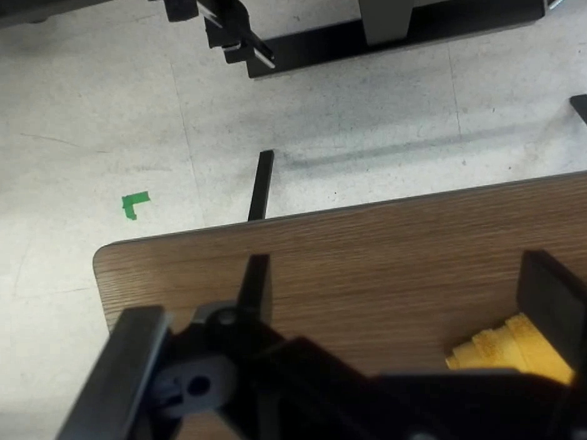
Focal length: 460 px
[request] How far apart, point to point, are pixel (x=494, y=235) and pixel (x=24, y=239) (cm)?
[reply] 125.2 cm
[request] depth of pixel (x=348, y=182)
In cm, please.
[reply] 106.4 cm
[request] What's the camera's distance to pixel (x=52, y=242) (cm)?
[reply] 123.1 cm
